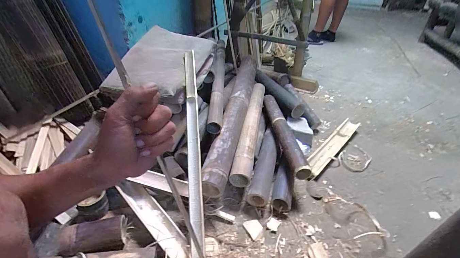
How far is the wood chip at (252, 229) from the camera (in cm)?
65.4
